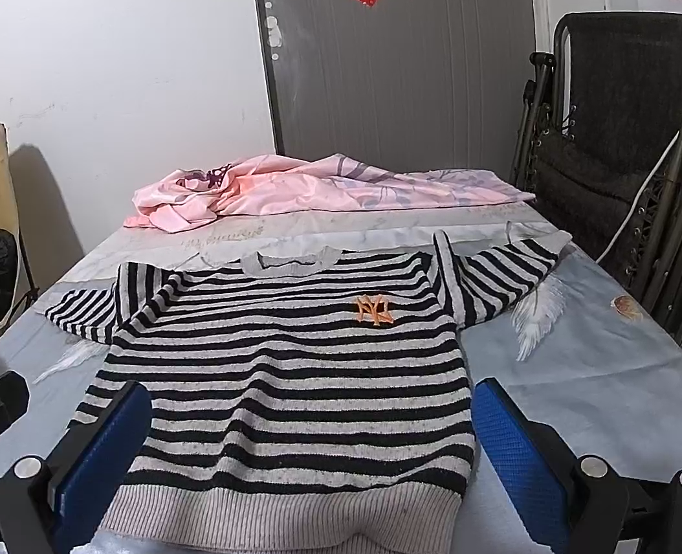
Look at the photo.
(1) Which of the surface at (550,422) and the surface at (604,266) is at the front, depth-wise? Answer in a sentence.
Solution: In the comparison between the surface at (550,422) and the surface at (604,266), the closer to the camera is the surface at (550,422).
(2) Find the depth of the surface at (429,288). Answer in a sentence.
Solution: In this image, the depth of the surface at (429,288) is roughly 51.6 cm.
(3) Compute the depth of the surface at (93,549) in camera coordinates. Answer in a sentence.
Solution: Measured from the camera, the surface at (93,549) is 21.6 cm away.
